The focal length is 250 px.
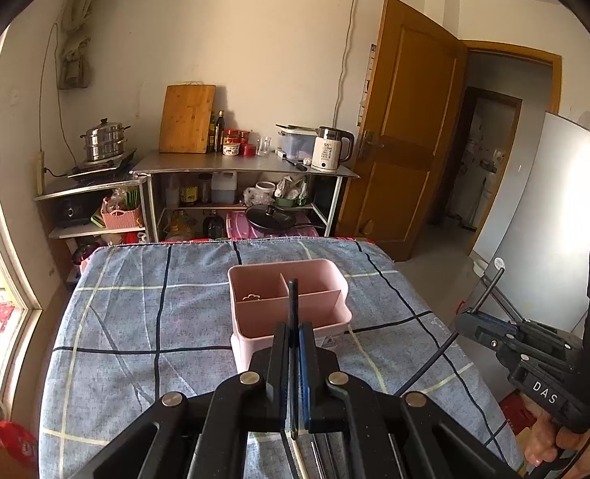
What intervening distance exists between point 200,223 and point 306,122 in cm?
99.3

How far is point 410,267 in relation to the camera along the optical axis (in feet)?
6.56

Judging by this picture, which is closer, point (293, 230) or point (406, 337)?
point (406, 337)

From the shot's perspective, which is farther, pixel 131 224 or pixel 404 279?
pixel 131 224

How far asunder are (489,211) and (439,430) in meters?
3.03

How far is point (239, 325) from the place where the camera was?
29.6cm

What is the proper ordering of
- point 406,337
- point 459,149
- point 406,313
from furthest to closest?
1. point 459,149
2. point 406,313
3. point 406,337

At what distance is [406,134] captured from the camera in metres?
1.40

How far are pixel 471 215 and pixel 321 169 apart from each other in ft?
11.06

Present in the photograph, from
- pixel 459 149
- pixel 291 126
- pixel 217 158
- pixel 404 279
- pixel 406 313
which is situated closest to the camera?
pixel 406 313

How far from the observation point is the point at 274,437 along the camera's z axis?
24.0 centimetres

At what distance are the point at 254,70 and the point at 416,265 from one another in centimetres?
200.9

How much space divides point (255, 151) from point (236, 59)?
2.100ft

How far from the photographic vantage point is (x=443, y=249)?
2476 mm

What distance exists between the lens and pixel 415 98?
1.27 meters

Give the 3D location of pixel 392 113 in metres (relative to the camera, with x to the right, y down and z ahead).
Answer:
(0.585, -0.782, 1.297)

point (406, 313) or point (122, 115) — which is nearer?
point (406, 313)

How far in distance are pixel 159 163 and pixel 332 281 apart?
117.2 centimetres

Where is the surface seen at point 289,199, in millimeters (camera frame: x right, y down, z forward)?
(-33, -268, 1643)

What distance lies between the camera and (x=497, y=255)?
2.544ft

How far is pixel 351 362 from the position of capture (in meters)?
0.36

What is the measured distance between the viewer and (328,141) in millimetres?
1224

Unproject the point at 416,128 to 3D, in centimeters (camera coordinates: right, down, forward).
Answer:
(78.8, -74.7, 139.3)
